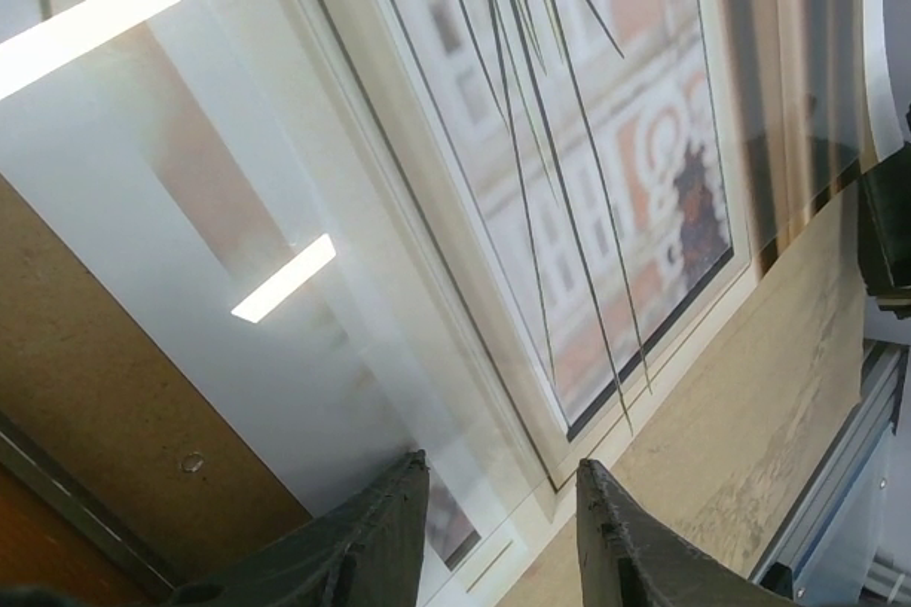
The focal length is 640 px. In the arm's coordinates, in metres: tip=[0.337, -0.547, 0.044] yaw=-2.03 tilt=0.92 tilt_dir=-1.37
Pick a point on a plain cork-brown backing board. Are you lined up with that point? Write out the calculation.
Plain cork-brown backing board: at (3, 301)
Where the gripper would land if lowered vertically: (451, 443)
Error right in the image ≈ -0.079 m
Error up in the image ≈ 0.051 m
Image right, in the arm's axes = (cos(yaw), sin(yaw)) = (cos(-2.03), sin(-2.03)) = (-0.443, -0.896)
Image up, in the arm's axes = (-sin(yaw), cos(yaw)) = (0.896, -0.443)
Move = error right · image right + error up · image up = -0.079 · (-0.443, -0.896) + 0.051 · (0.896, -0.443) = (0.081, 0.048) m
Goal = tip + move = (0.337, -0.547) + (0.081, 0.048) = (0.418, -0.499) m
Length of the move = √(0.081² + 0.048²) = 0.094 m
Lined up (within 0.02 m)? 0.094 ≥ 0.02, so no
